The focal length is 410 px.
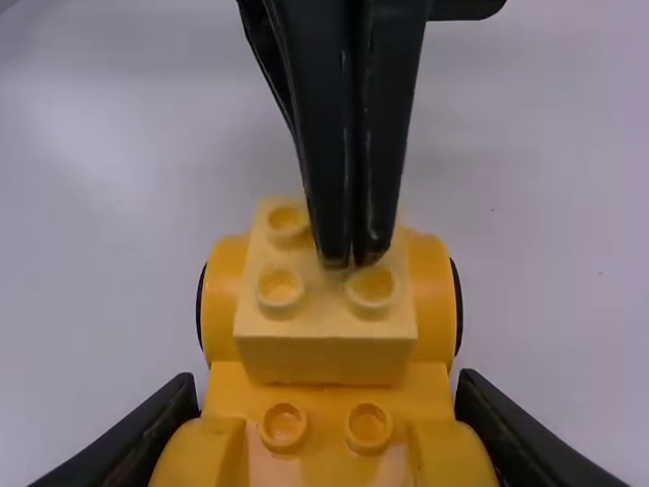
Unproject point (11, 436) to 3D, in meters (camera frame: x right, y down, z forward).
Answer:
(-0.083, 0.051, 0.107)

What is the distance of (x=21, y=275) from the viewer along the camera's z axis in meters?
0.139

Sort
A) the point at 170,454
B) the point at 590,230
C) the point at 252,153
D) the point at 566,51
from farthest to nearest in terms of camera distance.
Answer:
the point at 566,51 → the point at 252,153 → the point at 590,230 → the point at 170,454

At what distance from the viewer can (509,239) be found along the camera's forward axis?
0.453 ft

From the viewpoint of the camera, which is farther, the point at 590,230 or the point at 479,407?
the point at 590,230

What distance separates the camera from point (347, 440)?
0.242ft

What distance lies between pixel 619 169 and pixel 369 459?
5.97 inches

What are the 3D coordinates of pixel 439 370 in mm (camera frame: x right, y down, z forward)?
(23, 26, 83)

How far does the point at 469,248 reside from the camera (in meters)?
0.137

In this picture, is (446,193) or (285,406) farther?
(446,193)

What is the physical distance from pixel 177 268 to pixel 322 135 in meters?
0.094

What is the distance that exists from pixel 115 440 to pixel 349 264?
0.158 feet

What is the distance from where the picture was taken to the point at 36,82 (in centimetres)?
22.0

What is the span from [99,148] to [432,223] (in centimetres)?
14.9

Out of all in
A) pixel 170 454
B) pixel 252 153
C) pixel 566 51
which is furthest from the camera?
pixel 566 51

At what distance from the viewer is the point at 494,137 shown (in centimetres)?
17.2

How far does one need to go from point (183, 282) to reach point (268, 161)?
6.4cm

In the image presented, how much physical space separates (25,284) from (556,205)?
18.8 cm

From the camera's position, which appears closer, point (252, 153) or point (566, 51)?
point (252, 153)

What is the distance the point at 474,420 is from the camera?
0.260ft

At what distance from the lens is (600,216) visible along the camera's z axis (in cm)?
14.2

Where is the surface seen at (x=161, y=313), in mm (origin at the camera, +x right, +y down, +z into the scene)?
(-51, 22, 127)

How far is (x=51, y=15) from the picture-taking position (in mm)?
277
